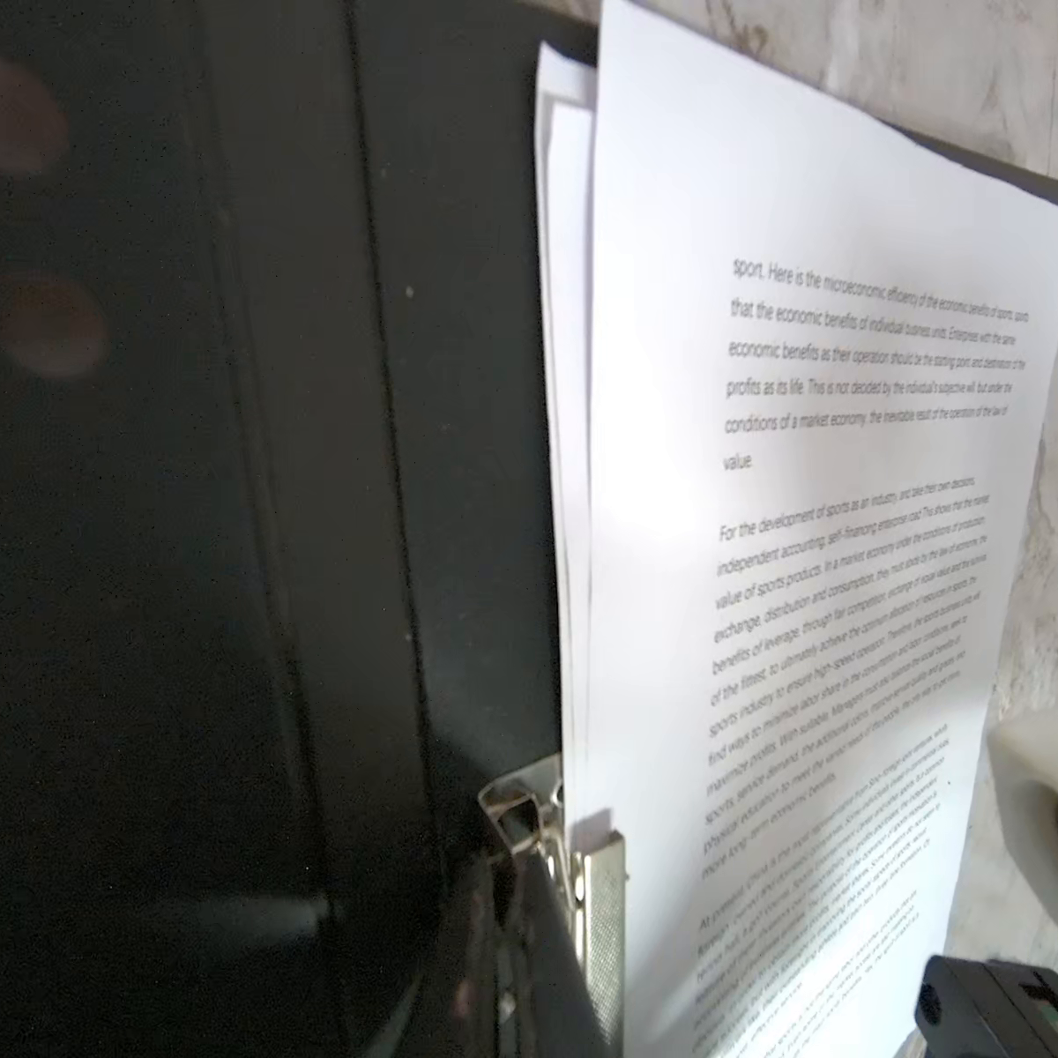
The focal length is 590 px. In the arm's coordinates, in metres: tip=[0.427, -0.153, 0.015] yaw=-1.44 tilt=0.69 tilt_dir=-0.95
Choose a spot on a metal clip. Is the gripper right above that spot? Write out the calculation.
Metal clip: at (599, 880)
Spot straight below the gripper: (490, 886)
Error right in the picture ≈ 0.024 m
Error up in the picture ≈ -0.008 m
Picture right, in the arm's axes = (cos(yaw), sin(yaw)) = (cos(-1.44), sin(-1.44)) = (0.130, -0.991)
Picture up, in the arm's axes = (-sin(yaw), cos(yaw)) = (0.991, 0.130)
Move = error right × picture right + error up × picture up = 0.024 × (0.130, -0.991) + (-0.008) × (0.991, 0.130) = (-0.005, -0.025) m
New position = tip + move = (0.427, -0.153) + (-0.005, -0.025) = (0.422, -0.178) m
Length of the move = √((-0.005)² + (-0.025)²) = 0.025 m
Lined up (within 0.02 m)? 0.025 ≥ 0.02, so no
